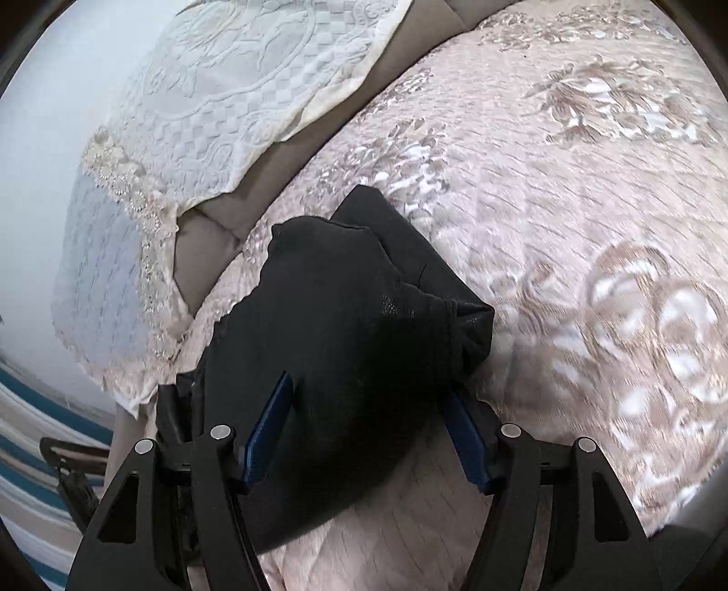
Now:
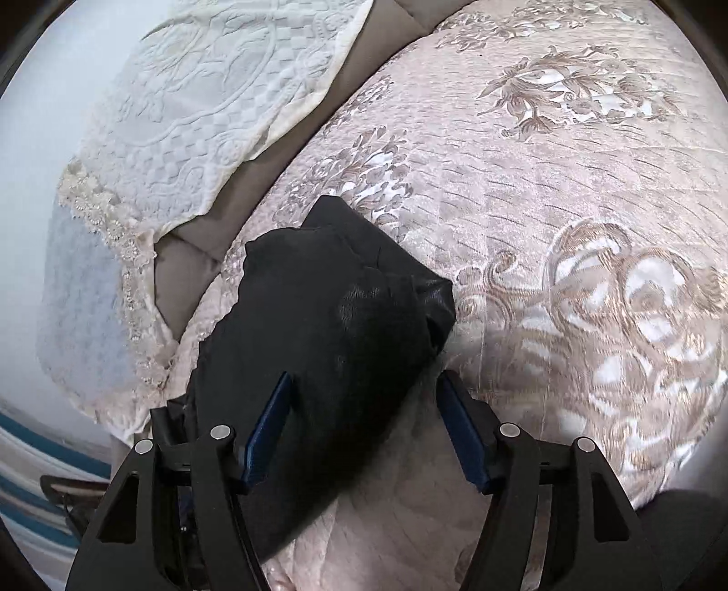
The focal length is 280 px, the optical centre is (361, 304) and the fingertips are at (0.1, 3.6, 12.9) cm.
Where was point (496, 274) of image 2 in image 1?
[531, 286]
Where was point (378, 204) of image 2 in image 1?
[412, 198]
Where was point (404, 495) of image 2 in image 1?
[407, 503]
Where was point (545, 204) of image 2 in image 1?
[587, 218]
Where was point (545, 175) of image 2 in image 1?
[589, 187]
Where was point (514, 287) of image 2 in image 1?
[549, 302]
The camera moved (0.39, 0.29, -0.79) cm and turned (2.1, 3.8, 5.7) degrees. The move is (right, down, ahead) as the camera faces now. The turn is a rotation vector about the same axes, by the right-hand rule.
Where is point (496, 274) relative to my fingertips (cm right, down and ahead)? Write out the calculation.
Same point in image 1: (531, 286)
Lens distortion: too large to triangulate
Depth by eye ≈ 12.5 cm
Right of the camera ≈ 6.6 cm
Down from the camera ≈ -1.4 cm
From the fingertips = (right, down, depth) − fingertips = (6.6, -1.4, 12.5) − (0.1, 3.6, 12.9) = (6.5, -5.0, -0.4) cm
If I closed now, would that point be between the fingertips? no
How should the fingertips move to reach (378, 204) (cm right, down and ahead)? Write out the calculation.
Same point in image 1: (412, 198)
Lens distortion: small
With the camera's turn undone = (412, 198) rotated by (-2.1, -3.8, -5.7) degrees = (383, 207)
Shift in x = 383 − 378 = 5 px, too small to triangulate
Depth by eye ≈ 21.3 cm
Right of the camera ≈ 1.4 cm
Down from the camera ≈ -7.9 cm
From the fingertips = (right, down, depth) − fingertips = (1.4, -7.9, 21.3) − (0.1, 3.6, 12.9) = (1.3, -11.5, 8.4) cm
If I closed now, would that point be between the fingertips? no
